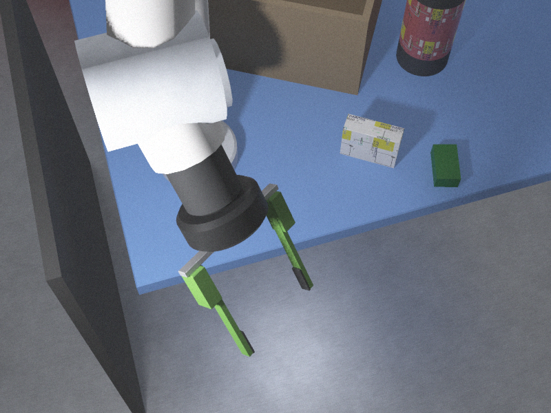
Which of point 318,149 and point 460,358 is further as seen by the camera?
point 460,358

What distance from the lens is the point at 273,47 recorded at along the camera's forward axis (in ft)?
3.912

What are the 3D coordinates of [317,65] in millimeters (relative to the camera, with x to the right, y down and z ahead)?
(68, -225, 1202)

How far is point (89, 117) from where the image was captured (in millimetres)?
1975

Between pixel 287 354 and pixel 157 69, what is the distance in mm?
1157

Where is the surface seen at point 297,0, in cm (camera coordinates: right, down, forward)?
(4.0, -36.8, 134.2)

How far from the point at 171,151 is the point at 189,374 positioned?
108.9 cm

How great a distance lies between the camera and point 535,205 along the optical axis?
1.840 m

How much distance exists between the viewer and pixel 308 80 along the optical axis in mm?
1240

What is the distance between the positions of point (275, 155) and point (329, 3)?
335mm

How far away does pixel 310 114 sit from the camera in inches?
48.04

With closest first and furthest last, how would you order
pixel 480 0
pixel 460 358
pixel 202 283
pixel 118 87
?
1. pixel 118 87
2. pixel 202 283
3. pixel 480 0
4. pixel 460 358

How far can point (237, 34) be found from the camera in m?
1.187

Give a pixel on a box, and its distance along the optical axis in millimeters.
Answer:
[371,140], 1126 millimeters

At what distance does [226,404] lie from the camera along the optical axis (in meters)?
1.599

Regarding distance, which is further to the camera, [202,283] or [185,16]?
[202,283]

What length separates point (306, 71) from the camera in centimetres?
122.0

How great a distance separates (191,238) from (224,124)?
51.2 cm

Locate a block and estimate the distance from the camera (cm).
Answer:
(445, 165), 114.3 cm
